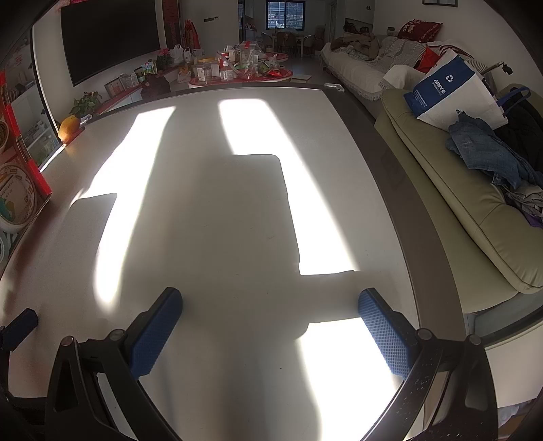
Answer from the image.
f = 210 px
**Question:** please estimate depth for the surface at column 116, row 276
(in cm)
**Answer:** 11.8 cm

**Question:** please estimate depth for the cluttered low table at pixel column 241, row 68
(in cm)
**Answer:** 104.8 cm

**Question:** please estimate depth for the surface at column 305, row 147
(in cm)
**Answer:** 20.6 cm

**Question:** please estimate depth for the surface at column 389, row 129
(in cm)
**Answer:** 70.7 cm

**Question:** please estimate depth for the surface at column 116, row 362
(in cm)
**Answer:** 4.4 cm

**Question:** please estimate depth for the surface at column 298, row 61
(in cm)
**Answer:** 311.7 cm

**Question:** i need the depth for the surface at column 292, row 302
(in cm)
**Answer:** 11.3 cm

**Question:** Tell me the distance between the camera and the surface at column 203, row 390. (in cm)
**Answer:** 8.1 cm

